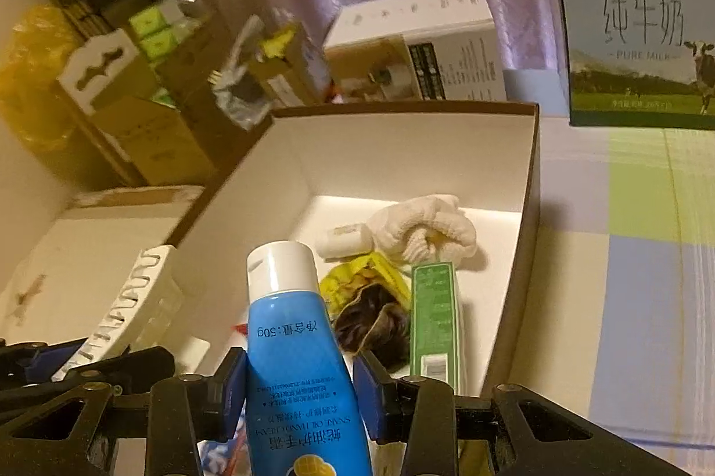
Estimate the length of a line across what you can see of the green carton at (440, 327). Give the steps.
Real size ≈ 3.1 cm
Edges: (410, 327), (462, 327)
Apparent size = 462 - 410 = 52 px
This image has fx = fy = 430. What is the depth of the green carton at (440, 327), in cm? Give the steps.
Distance from the camera = focal length · real size / apparent size = 430 · 3.1 / 52 = 25.6 cm
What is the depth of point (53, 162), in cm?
125.6
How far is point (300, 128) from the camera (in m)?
0.371
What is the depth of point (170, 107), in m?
0.931
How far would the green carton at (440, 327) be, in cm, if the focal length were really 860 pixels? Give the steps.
Distance from the camera = focal length · real size / apparent size = 860 · 3.1 / 52 = 51.3 cm
